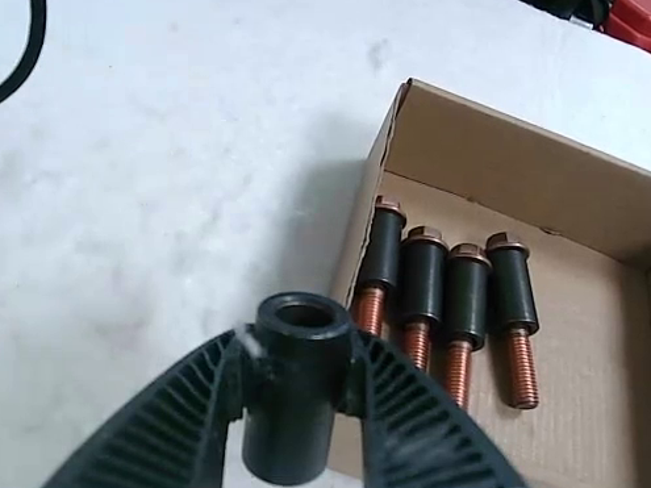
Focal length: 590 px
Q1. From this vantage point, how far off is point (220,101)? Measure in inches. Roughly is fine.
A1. 11 in

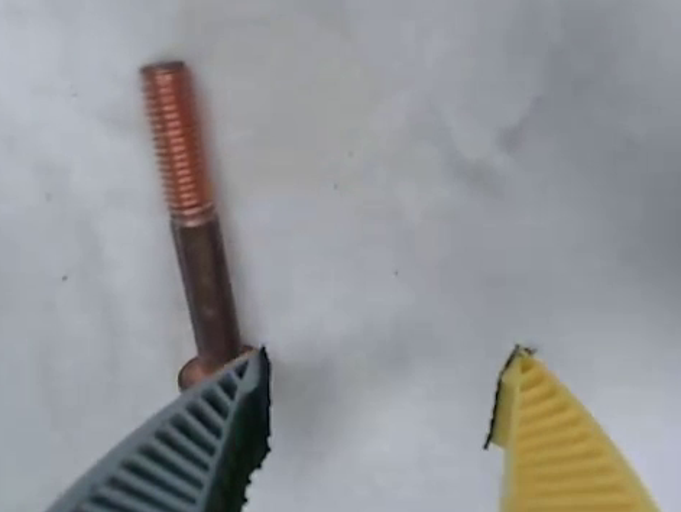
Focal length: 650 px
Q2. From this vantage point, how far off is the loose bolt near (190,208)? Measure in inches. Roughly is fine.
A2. 5 in

